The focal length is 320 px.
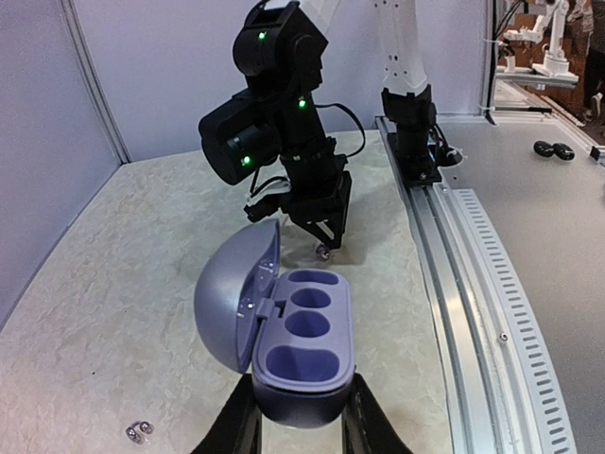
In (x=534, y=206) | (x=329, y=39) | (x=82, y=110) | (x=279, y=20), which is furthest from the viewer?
(x=82, y=110)

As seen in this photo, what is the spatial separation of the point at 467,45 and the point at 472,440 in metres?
0.762

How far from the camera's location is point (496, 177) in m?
0.507

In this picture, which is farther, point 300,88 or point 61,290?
point 61,290

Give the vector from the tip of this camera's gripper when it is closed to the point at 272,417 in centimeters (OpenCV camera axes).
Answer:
(-0.7, -0.2, -2.0)

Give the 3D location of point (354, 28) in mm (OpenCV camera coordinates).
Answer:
(124, -436, 628)

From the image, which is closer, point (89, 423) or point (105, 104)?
point (89, 423)

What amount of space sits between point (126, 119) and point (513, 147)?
993mm

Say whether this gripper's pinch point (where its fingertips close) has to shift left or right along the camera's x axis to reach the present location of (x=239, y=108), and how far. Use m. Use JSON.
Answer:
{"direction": "left", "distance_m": 0.056}

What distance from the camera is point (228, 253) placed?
88 mm

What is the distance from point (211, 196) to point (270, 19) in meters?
0.385

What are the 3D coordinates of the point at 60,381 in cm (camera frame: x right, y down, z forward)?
(-32.6, 21.5, 31.6)

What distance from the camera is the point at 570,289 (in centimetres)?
30.7

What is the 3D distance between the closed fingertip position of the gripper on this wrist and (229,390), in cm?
25.5

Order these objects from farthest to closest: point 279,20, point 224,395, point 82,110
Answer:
point 82,110 → point 224,395 → point 279,20

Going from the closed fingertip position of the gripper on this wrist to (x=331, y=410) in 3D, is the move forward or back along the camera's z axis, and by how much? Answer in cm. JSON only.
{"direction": "back", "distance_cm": 2.1}

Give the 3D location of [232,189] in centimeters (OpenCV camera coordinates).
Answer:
(-12.9, -6.3, 60.2)

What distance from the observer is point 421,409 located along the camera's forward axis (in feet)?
0.841

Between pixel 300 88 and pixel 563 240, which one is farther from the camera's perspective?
pixel 563 240

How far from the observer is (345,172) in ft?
1.287

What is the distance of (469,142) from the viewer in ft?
2.011

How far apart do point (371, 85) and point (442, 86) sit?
177 mm

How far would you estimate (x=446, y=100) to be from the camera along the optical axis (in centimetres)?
70.3

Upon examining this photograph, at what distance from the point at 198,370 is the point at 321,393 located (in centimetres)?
31.0

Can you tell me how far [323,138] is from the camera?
34.1 centimetres

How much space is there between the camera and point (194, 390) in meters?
0.306

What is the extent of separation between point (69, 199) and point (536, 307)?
3.047 ft
